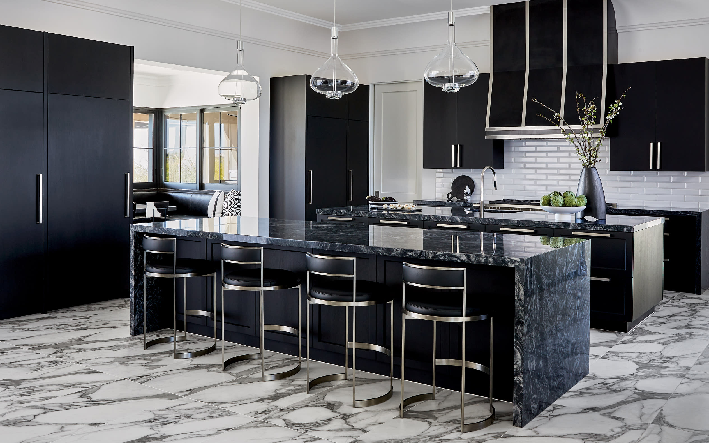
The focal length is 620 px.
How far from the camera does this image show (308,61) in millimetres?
8867

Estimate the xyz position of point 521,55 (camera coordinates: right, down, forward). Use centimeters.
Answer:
(199, -198, 740)

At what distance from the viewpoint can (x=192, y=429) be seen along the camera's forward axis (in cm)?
301

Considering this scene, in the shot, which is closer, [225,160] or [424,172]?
[424,172]

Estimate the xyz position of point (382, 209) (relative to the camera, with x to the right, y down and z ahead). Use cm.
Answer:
(28, -12, 620)

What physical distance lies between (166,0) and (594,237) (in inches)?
201

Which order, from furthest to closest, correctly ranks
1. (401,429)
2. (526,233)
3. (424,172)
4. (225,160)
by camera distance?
(225,160)
(424,172)
(526,233)
(401,429)

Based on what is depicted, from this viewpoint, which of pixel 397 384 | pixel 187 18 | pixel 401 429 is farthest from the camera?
pixel 187 18

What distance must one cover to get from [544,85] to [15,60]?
17.9 ft

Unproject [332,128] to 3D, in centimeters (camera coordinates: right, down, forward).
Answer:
(-29, -124, 826)

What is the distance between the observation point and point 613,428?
9.98ft

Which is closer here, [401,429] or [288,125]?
[401,429]

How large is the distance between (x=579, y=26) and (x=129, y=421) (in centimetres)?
622

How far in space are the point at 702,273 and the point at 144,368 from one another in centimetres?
552

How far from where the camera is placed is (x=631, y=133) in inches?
270

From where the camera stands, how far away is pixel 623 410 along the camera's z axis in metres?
3.27

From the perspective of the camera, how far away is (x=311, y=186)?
793 cm

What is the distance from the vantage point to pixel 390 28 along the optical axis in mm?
8828

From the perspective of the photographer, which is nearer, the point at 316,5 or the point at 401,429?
the point at 401,429

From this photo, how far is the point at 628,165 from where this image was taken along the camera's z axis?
22.7 feet

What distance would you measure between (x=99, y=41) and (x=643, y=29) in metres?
5.88

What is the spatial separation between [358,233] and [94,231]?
2.94 m

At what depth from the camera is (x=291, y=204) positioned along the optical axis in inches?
316
